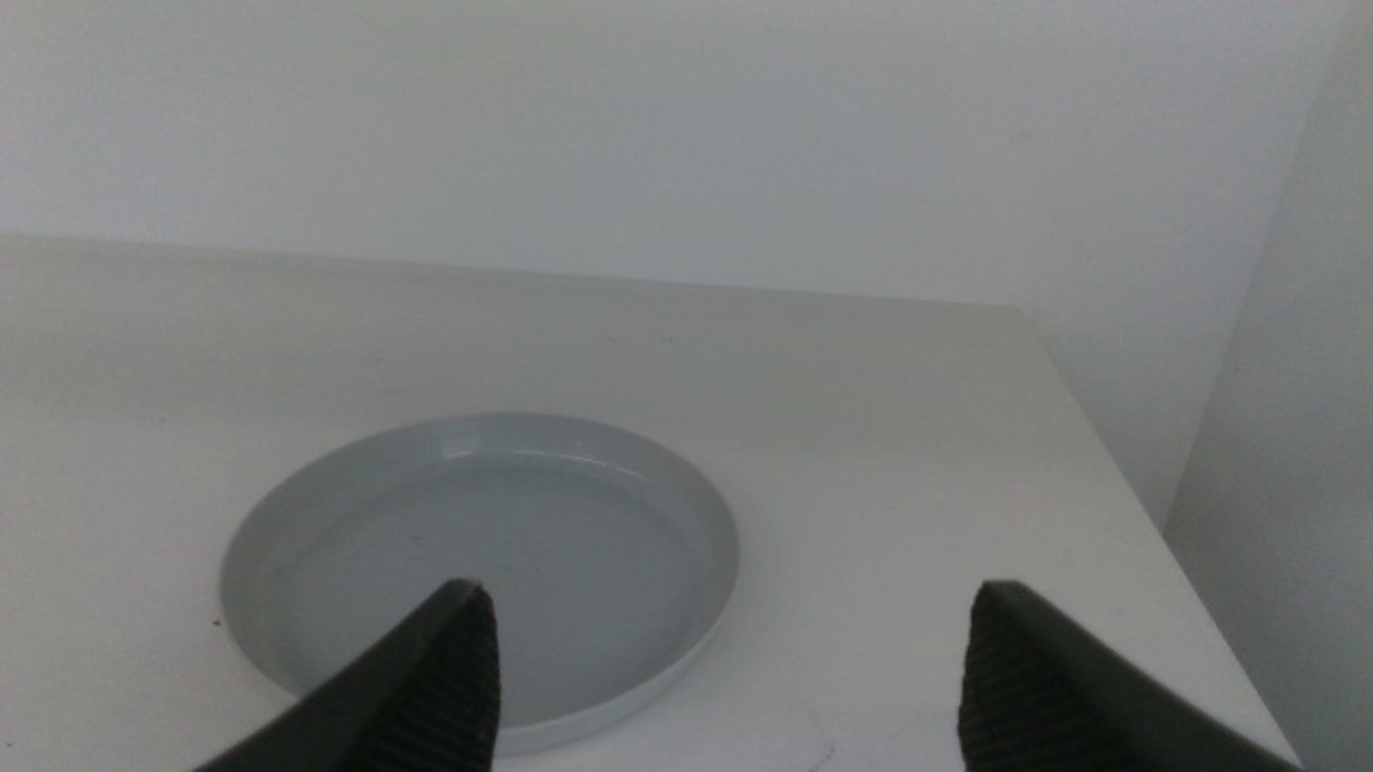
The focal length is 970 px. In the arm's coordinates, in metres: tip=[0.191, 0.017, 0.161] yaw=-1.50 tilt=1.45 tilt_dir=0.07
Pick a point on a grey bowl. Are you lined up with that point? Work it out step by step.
Grey bowl: at (483, 567)
Where the gripper would land if it went straight down: below the image
Error right in the image: about -0.080 m
Error up in the image: about 0.218 m
Image right, in the arm's axes = (cos(yaw), sin(yaw)) = (cos(-1.50), sin(-1.50)) = (0.071, -0.997)
Image up, in the arm's axes = (-sin(yaw), cos(yaw)) = (0.997, 0.071)
Move = error right * image right + error up * image up = -0.080 * (0.071, -0.997) + 0.218 * (0.997, 0.071) = (0.212, 0.095) m
Target = tip + move = (0.191, 0.017) + (0.212, 0.095) = (0.403, 0.112) m
Length of the move = sqrt(0.212^2 + 0.095^2) = 0.232 m
Lined up (within 0.02 m)? 0.232 >= 0.02, so no
